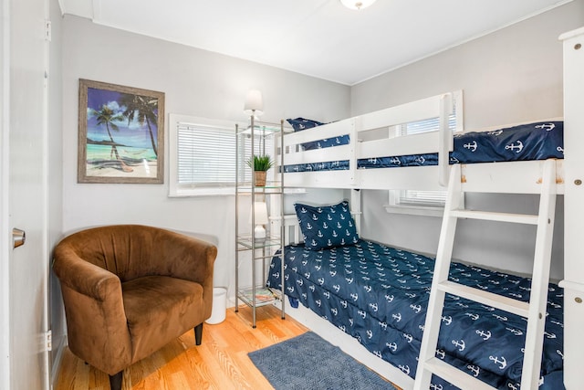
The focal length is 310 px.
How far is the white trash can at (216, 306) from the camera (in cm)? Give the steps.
Opposite edges: (223, 287), (214, 324)
Physical size ≈ 32.9 cm
Size in pixels = √((223 - 214)² + (324 - 287)²) = 38 px
Depth = focal length × physical size / size in pixels = 310 × 32.9 / 38 = 268.4 cm
